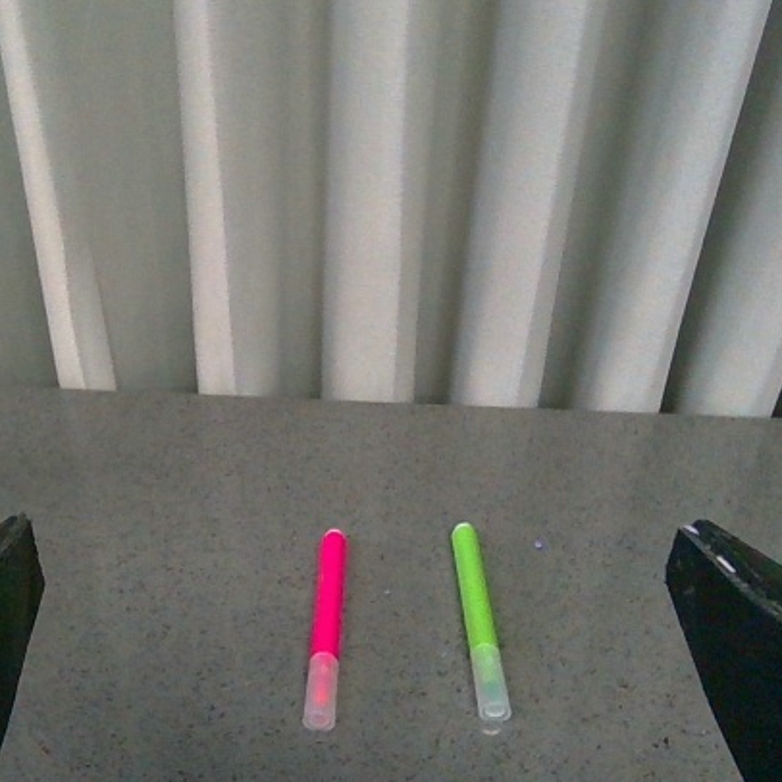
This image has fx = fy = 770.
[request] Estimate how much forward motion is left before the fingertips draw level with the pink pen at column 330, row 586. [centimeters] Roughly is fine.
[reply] 25
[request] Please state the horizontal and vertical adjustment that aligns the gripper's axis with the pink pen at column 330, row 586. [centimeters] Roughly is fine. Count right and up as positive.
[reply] 2, -26
